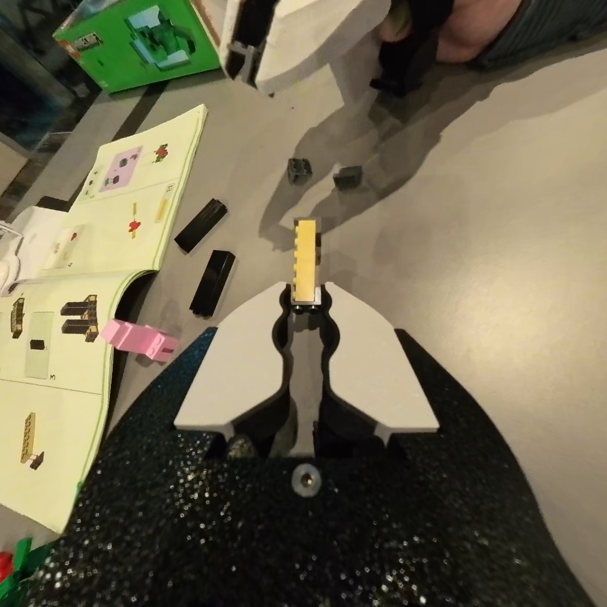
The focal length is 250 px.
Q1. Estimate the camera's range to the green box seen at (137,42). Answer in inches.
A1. 12.2

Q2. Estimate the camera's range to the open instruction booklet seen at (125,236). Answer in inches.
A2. 9.9

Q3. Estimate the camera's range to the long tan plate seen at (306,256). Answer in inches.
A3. 5.5

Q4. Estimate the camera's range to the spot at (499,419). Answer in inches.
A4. 4.2

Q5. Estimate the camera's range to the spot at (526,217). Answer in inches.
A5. 5.2

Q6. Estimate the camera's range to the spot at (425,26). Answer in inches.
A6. 4.4

